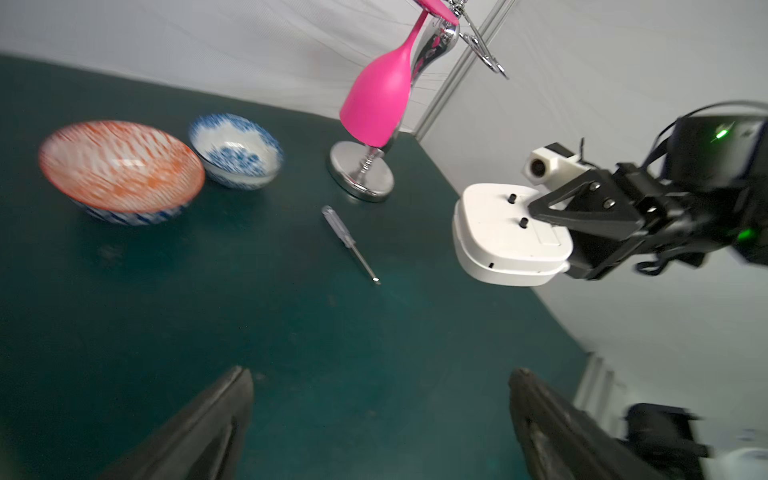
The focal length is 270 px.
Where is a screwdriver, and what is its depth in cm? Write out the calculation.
Position in the image: (329, 212)
Endpoints: (324, 206), (377, 284)
Size in pixels = sqrt((377 - 324)**2 + (284 - 206)**2) = 94 px
Actual size ~ 14.5 cm
Distance = focal length * actual size / size in pixels = 270 * 14.5 / 94 = 41.6 cm
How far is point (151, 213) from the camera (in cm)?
25.2
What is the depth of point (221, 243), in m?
0.32
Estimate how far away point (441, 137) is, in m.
0.83
